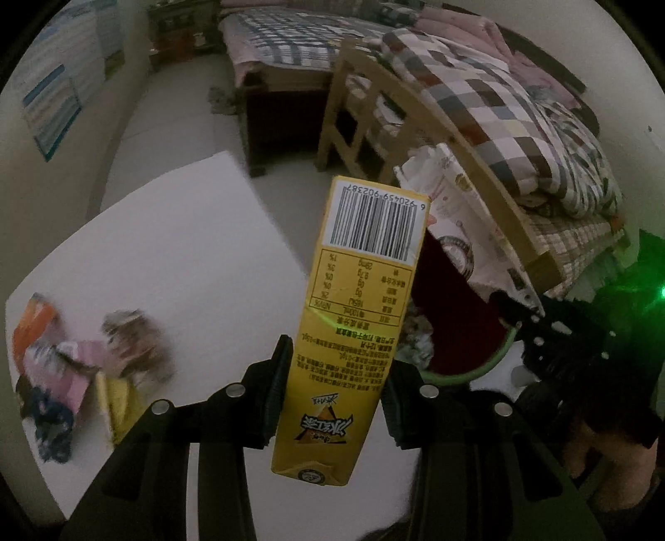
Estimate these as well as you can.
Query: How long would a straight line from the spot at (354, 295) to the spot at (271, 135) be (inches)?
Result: 35.2
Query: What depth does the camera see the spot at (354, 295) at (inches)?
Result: 3.3
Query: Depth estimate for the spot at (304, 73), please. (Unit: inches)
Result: 23.1
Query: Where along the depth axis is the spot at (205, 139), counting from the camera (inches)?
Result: 37.4
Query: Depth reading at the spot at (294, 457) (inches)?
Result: 3.4
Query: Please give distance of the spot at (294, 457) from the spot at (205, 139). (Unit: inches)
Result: 49.8
